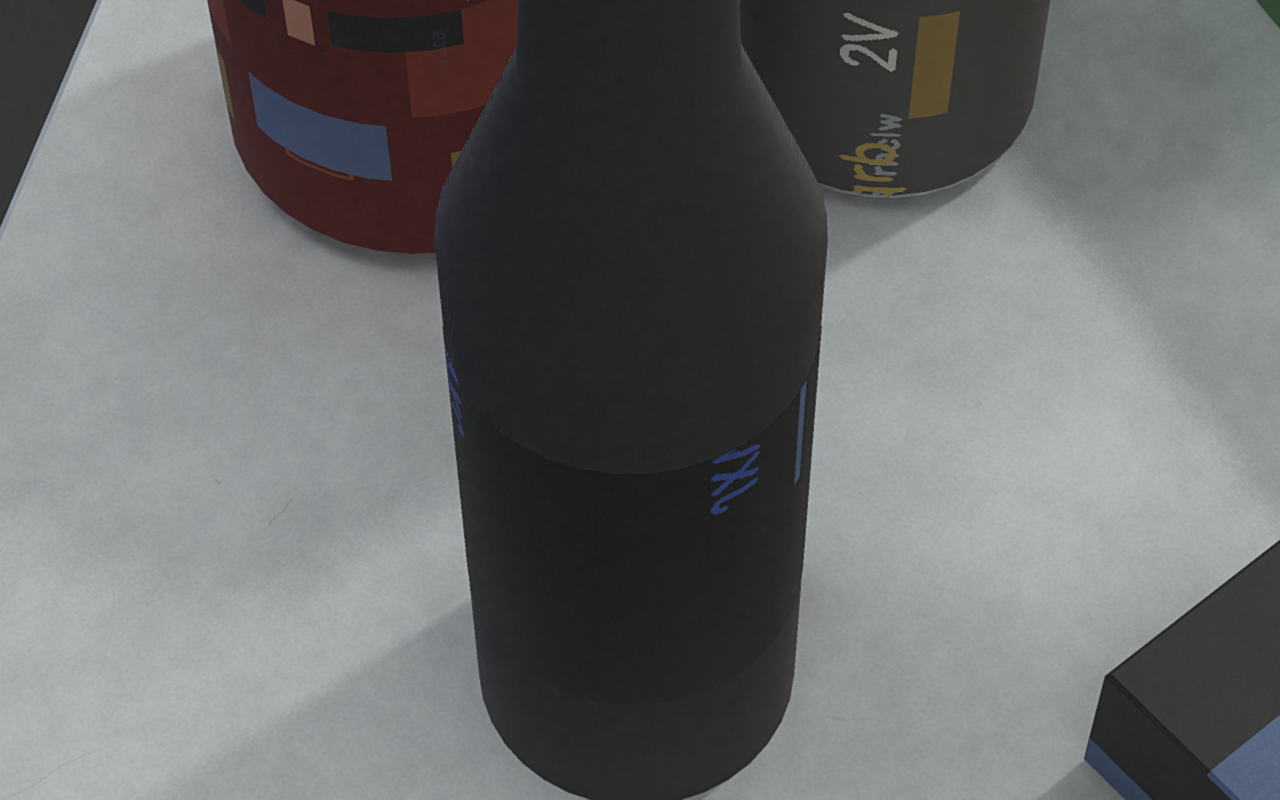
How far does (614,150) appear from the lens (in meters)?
0.424

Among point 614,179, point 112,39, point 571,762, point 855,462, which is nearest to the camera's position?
point 614,179

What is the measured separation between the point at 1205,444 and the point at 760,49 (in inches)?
4.70

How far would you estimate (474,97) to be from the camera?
58.8 cm

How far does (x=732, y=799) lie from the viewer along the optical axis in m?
0.565

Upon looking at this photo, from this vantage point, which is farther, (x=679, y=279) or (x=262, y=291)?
(x=262, y=291)

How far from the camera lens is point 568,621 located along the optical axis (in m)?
0.510

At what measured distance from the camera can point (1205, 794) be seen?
1.755 feet

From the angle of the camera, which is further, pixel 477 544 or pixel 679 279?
pixel 477 544

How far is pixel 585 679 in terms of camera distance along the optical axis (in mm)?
526

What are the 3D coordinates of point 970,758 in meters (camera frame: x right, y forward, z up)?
(0.062, 0.569, -0.067)

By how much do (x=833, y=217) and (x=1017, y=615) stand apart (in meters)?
0.101

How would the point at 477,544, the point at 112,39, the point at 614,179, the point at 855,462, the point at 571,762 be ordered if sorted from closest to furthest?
the point at 614,179 < the point at 477,544 < the point at 571,762 < the point at 855,462 < the point at 112,39

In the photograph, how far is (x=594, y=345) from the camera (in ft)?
1.459

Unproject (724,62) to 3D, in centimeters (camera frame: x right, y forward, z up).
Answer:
(1.2, 42.1, 4.6)

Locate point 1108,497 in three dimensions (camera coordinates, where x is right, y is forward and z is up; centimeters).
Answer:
(9.2, 60.0, -1.9)

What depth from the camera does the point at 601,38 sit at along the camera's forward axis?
40.6cm

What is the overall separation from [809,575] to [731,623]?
0.251ft

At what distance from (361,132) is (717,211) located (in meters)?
0.175

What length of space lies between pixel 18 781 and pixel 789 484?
16.7 cm

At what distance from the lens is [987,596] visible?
0.588m

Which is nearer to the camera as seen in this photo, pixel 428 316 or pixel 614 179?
pixel 614 179

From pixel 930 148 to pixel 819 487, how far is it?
76 mm
